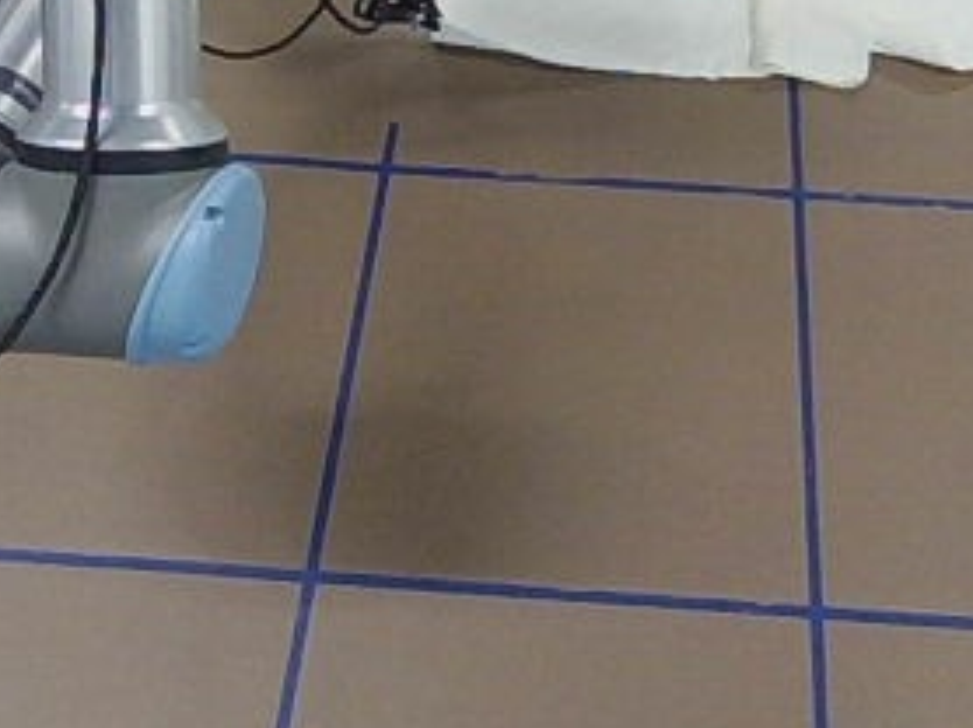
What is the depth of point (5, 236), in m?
0.702
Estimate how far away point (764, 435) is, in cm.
109.6
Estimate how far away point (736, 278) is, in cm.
118.6
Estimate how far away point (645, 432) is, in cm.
109.7
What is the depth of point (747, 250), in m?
1.206
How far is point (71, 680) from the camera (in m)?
0.980
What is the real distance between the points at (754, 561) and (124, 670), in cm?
49.4
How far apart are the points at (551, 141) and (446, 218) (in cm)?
13.8
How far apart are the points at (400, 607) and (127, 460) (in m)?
0.267
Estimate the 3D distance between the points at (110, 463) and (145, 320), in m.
0.431
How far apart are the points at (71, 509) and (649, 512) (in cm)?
47.2
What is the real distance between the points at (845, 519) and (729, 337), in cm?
18.8
